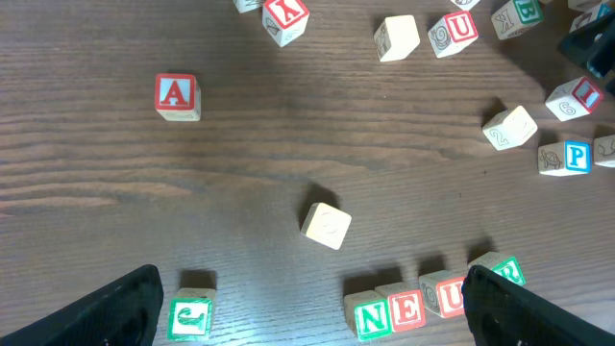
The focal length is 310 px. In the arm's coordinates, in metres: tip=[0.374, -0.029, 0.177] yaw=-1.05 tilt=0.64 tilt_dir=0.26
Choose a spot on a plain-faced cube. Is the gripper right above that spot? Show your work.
Plain-faced cube: pixel (396, 37)
Going straight down, the gripper lands at: (267, 242)
Gap right in the picture ≈ 0.109 m
Gap up in the picture ≈ 0.188 m
Picture right, in the arm's axes = (cos(yaw), sin(yaw)) = (cos(-1.05), sin(-1.05)) = (0.498, -0.867)
Picture up, in the arm's axes = (-sin(yaw), cos(yaw)) = (0.867, 0.498)
Move = gap right × picture right + gap up × picture up = 0.109 × (0.498, -0.867) + 0.188 × (0.867, 0.498) = (0.217, -0.001) m
Goal = tip + move = (0.374, -0.029) + (0.217, -0.001) = (0.591, -0.030) m
Length of the move = √(0.217² + (-0.001)²) = 0.217 m
Lined up (within 0.02 m)? 0.217 ≥ 0.02, so no
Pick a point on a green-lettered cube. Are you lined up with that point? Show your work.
Green-lettered cube: pixel (193, 303)
Going straight down, the gripper lands at: (267, 242)
Gap right in the picture ≈ -0.055 m
Gap up in the picture ≈ -0.042 m
Picture right, in the arm's axes = (cos(yaw), sin(yaw)) = (cos(-1.05), sin(-1.05)) = (0.498, -0.867)
Picture up, in the arm's axes = (-sin(yaw), cos(yaw)) = (0.867, 0.498)
Move = gap right × picture right + gap up × picture up = -0.055 × (0.498, -0.867) + (-0.042) × (0.867, 0.498) = (-0.064, 0.027) m
Goal = tip + move = (0.374, -0.029) + (-0.064, 0.027) = (0.310, -0.002) m
Length of the move = √((-0.064)² + 0.027²) = 0.069 m
Lined up (within 0.02 m)? 0.069 ≥ 0.02, so no
